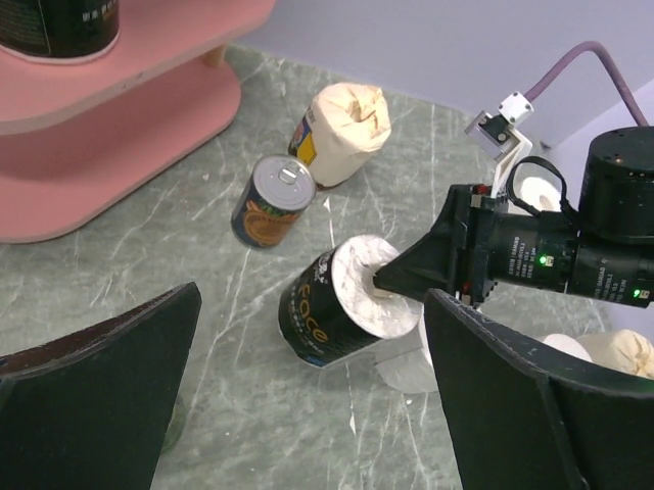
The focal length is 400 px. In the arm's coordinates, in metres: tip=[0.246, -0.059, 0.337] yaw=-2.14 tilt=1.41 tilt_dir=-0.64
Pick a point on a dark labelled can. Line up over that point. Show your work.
Dark labelled can: at (51, 31)
Where the gripper would land: (184, 404)
Error right in the picture ≈ -0.156 m
Error up in the picture ≈ 0.198 m
Picture right, in the arm's axes = (cos(yaw), sin(yaw)) = (cos(-2.14), sin(-2.14)) = (-0.539, -0.842)
Picture up, in the arm's axes = (-sin(yaw), cos(yaw)) = (0.842, -0.539)
Move = error right * picture right + error up * picture up = -0.156 * (-0.539, -0.842) + 0.198 * (0.842, -0.539) = (0.251, 0.025) m
New position = tip + move = (0.246, -0.059) + (0.251, 0.025) = (0.497, -0.034) m
Distance to move = sqrt(0.251^2 + 0.025^2) = 0.252 m
Lined up before moving (within 0.02 m)? 0.252 >= 0.02, so no
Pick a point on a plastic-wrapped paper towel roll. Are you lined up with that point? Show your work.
Plastic-wrapped paper towel roll: at (343, 128)
Where the gripper would land: (184, 404)
Error right in the picture ≈ 0.120 m
Error up in the picture ≈ 0.330 m
Picture right, in the arm's axes = (cos(yaw), sin(yaw)) = (cos(-2.14), sin(-2.14)) = (-0.539, -0.842)
Picture up, in the arm's axes = (-sin(yaw), cos(yaw)) = (0.842, -0.539)
Move = error right * picture right + error up * picture up = 0.120 * (-0.539, -0.842) + 0.330 * (0.842, -0.539) = (0.213, -0.279) m
New position = tip + move = (0.246, -0.059) + (0.213, -0.279) = (0.459, -0.338) m
Distance to move = sqrt(0.213^2 + (-0.279)^2) = 0.351 m
Lined up (within 0.02 m)? 0.351 >= 0.02, so no
